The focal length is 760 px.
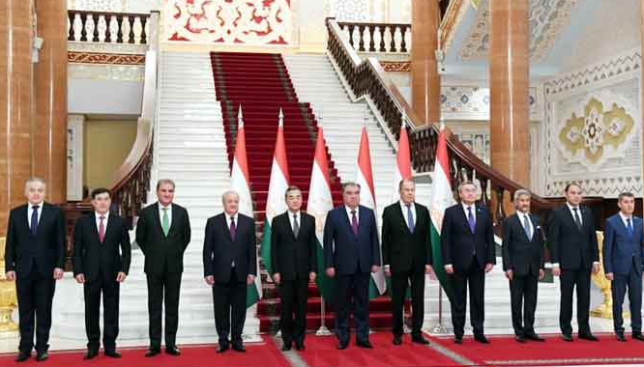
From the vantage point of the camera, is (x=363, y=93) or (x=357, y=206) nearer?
(x=357, y=206)

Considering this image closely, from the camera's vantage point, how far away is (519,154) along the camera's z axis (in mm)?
9607

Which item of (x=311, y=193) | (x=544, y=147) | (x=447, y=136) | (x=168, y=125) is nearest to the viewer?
(x=311, y=193)

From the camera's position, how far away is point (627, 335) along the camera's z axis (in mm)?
5966

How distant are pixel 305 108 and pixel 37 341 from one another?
23.8 ft

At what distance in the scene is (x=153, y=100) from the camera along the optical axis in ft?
31.8

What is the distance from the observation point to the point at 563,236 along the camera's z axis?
582 cm

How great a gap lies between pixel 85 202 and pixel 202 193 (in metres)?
2.30

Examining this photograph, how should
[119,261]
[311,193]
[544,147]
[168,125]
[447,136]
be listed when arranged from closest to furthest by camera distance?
[119,261]
[311,193]
[447,136]
[168,125]
[544,147]

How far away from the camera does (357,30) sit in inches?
636

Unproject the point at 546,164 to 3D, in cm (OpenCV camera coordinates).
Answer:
(410, -34, 1383)

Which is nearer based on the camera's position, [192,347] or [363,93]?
[192,347]

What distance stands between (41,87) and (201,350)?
7.62 metres

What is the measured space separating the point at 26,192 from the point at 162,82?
24.3 ft

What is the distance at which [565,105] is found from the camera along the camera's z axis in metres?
13.3

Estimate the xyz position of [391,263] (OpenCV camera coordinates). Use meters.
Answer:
(0.51, 0.59, 5.61)

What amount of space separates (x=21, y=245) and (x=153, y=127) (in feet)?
14.2

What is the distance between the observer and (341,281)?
5.59 m

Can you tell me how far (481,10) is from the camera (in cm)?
1211

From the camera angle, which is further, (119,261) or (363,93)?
(363,93)

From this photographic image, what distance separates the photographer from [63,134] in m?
11.8

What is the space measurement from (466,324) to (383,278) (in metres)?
0.97

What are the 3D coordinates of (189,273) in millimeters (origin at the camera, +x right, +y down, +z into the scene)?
(-1213, 825, 6912)
